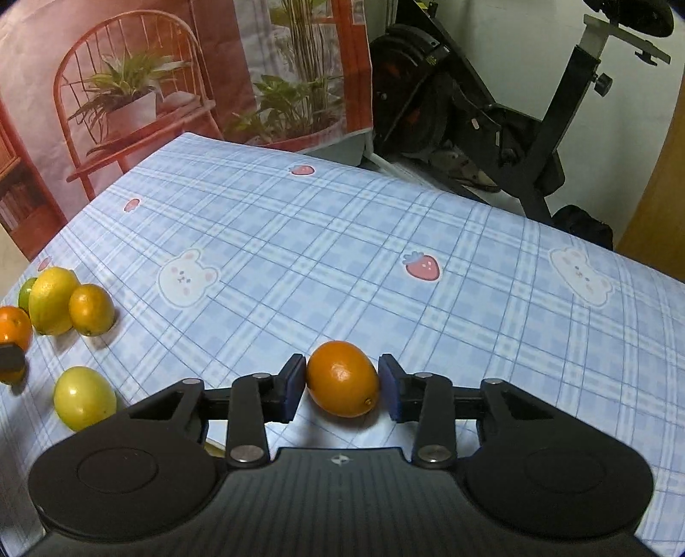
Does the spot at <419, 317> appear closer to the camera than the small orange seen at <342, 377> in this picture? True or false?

false

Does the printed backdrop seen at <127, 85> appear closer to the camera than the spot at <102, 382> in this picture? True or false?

false

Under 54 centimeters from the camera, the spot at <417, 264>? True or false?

true

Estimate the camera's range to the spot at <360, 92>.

89.9 centimeters

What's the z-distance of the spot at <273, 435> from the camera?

15.0 centimeters

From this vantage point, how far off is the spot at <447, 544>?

3.3 centimeters

